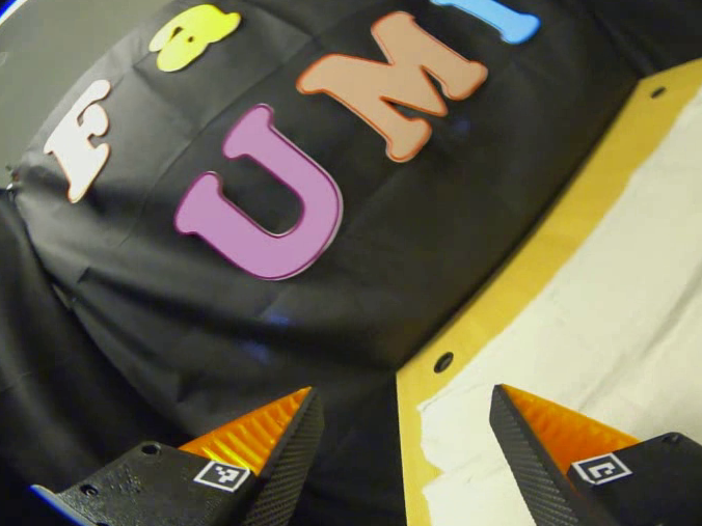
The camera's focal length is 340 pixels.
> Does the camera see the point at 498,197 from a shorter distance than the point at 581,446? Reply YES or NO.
NO
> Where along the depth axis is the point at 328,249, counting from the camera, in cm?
62.9
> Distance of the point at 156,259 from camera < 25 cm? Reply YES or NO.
NO
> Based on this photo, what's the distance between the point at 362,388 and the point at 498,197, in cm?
55.6
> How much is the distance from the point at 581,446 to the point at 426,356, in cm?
65.8
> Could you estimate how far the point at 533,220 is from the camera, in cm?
63.7
